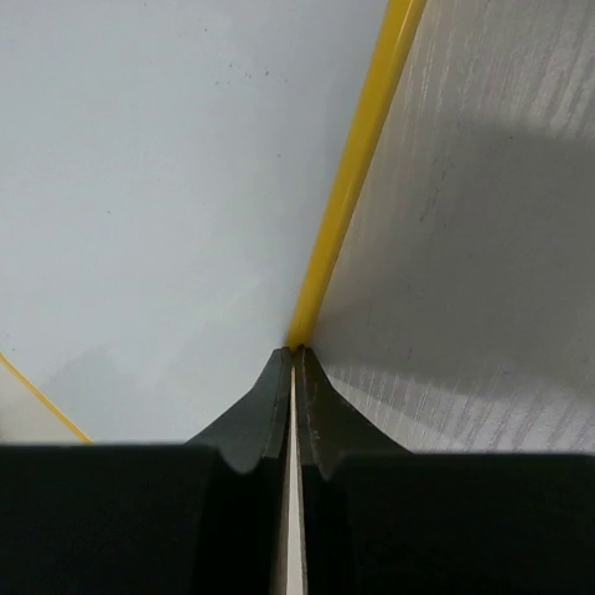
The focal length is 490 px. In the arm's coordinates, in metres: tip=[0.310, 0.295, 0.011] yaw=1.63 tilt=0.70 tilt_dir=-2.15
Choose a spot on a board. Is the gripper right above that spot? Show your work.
Board: pixel (150, 186)
Spot straight below the gripper: (302, 354)
Error right in the image: about -0.059 m
Error up in the image: about 0.045 m
Image right, in the arm's axes = (cos(yaw), sin(yaw)) = (cos(1.63), sin(1.63)) = (-0.059, 0.998)
Image up, in the arm's axes = (-sin(yaw), cos(yaw)) = (-0.998, -0.059)
Move = error right * image right + error up * image up = -0.059 * (-0.059, 0.998) + 0.045 * (-0.998, -0.059) = (-0.041, -0.062) m
Goal = tip + move = (0.310, 0.295) + (-0.041, -0.062) = (0.269, 0.233) m
Length of the move = sqrt((-0.041)^2 + (-0.062)^2) = 0.074 m
Lined up (within 0.02 m)? 0.074 >= 0.02, so no
